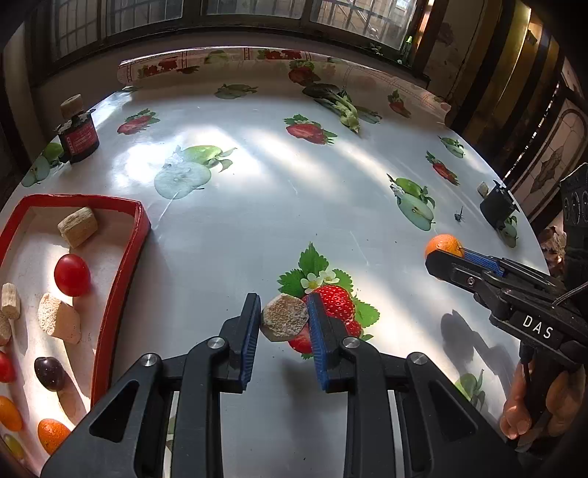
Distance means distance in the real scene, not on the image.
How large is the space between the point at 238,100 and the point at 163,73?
201 millimetres

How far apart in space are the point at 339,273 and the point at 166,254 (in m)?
0.137

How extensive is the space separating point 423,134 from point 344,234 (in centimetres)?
43.6

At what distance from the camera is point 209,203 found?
0.640ft

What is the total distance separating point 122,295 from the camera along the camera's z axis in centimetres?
12.1

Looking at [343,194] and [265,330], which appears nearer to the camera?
[265,330]

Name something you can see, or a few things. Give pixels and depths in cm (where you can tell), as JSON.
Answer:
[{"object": "orange", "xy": [443, 245], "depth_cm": 14.2}, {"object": "cherry tomato", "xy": [71, 275]}, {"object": "round table", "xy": [279, 206], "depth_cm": 20.5}, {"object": "leafy vegetable", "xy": [341, 104], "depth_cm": 34.7}, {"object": "red label", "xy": [78, 138]}, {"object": "red-rimmed tray", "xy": [121, 264], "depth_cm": 11.8}]

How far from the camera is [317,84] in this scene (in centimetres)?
39.6

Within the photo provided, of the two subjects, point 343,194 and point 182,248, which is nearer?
point 182,248

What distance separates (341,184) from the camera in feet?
0.782

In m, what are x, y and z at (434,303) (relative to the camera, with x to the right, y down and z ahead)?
(0.143, 0.058, 0.172)

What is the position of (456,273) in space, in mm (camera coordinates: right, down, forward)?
(115, 21, 116)

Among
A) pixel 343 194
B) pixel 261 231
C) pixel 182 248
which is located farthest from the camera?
pixel 343 194

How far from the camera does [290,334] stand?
107 millimetres

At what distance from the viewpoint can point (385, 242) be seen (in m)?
0.202

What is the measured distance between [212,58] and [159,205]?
349mm

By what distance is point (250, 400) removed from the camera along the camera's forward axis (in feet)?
0.374

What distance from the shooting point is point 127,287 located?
0.130 metres
